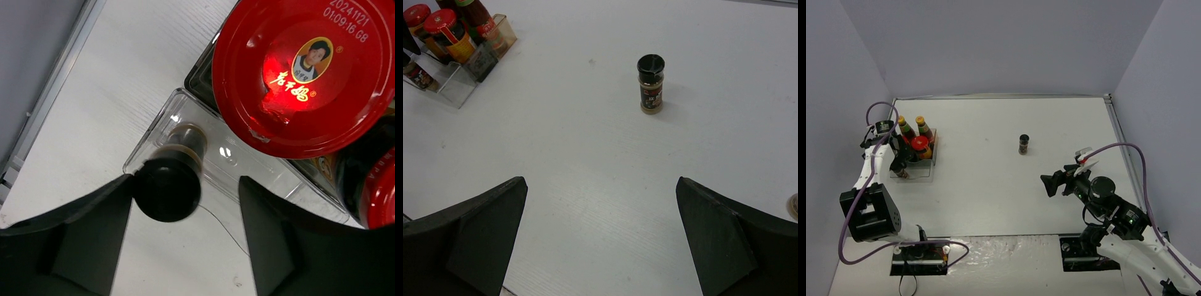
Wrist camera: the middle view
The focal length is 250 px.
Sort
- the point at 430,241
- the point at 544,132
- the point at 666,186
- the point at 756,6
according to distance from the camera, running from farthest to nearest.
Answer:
1. the point at 756,6
2. the point at 544,132
3. the point at 666,186
4. the point at 430,241

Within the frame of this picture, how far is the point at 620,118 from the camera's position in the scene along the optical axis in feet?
1.500

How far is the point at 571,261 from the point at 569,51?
0.436 meters

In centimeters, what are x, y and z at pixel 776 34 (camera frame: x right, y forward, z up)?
(34.1, 48.0, 22.0)

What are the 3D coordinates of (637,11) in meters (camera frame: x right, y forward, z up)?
(0.087, 0.590, 0.325)

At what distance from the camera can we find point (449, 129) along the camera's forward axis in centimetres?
52.7

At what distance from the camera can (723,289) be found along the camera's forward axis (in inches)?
3.53

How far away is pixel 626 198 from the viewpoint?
0.386 metres

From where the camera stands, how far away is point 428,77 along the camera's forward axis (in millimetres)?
568

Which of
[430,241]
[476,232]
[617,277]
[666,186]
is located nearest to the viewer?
[430,241]

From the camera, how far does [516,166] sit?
450mm

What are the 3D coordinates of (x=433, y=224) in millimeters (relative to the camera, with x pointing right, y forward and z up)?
(-52, 78, -24)

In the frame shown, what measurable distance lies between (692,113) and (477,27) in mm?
480

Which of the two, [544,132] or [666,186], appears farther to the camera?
[544,132]

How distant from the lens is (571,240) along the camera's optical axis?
1.221ft

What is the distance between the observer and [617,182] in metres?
0.402

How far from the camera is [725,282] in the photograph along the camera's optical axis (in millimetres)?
88

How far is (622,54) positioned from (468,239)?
0.510 metres

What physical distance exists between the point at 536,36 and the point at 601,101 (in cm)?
28.2

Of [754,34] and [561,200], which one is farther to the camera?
[754,34]

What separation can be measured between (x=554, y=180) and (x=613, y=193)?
10.3 cm

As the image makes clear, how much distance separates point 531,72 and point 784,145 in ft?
1.639
